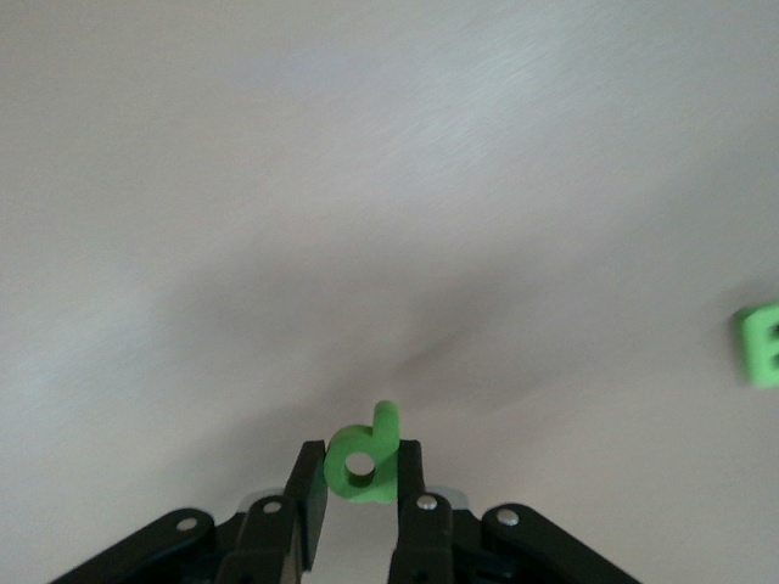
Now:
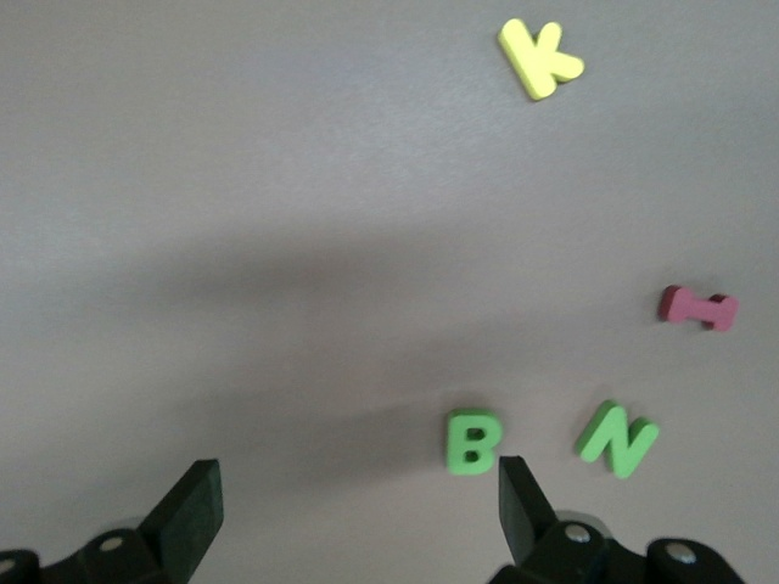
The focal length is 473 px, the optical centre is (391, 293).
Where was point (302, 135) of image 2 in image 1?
[447, 59]
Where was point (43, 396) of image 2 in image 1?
[241, 436]
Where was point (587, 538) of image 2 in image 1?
on the gripper
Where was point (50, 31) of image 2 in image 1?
[157, 37]
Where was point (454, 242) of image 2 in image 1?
[655, 128]
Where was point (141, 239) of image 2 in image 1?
[300, 233]
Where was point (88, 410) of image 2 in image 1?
[290, 440]
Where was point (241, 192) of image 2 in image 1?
[395, 147]
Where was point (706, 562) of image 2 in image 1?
on the gripper
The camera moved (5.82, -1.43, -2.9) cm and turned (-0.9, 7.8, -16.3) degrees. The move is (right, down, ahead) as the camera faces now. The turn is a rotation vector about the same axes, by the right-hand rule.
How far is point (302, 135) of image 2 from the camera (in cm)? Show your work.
Same point in image 1: (447, 59)
Lens distortion: small
Without the rotation = (447, 59) rotated by (0.9, -7.8, 16.3) degrees = (447, 70)
Disparity in x = 447 - 302 = 145 px
Pixels from centre = 447 - 391 = 56 px
Depth = (focal length × move right - pixels from centre × move ahead) / disparity = (473 × 5.82 - 56 × (-2.9)) / 145 = (2752.86 - (-162.4)) / 145 = 2915.26 / 145 = 20.1 cm
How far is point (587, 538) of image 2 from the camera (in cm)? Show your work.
Same point in image 1: it moves with the camera, so can't triangulate
Depth ≈ 10.1 cm
